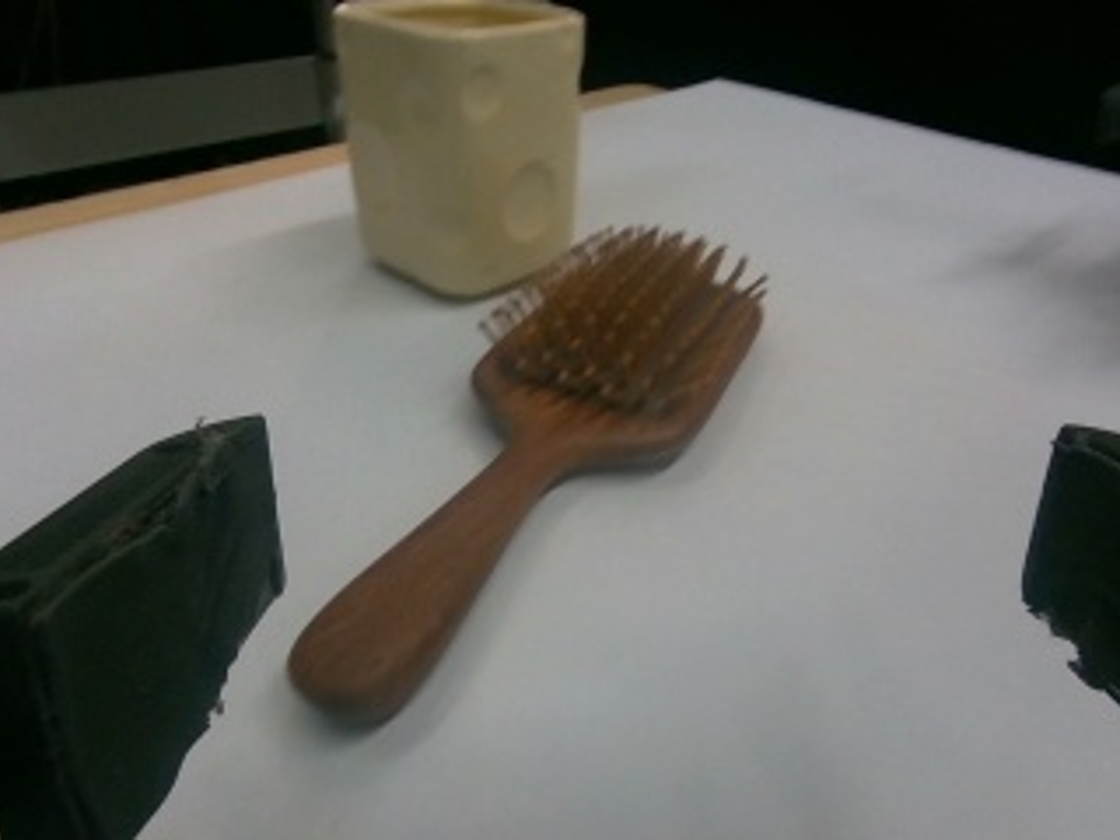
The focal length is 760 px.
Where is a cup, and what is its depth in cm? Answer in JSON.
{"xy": [460, 68], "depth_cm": 27.6}
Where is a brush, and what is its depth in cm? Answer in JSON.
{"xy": [621, 337], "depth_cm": 25.9}
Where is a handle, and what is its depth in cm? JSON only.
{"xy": [372, 642], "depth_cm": 17.0}
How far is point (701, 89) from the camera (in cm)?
67.9
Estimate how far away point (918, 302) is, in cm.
36.2
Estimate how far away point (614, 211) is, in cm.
43.3
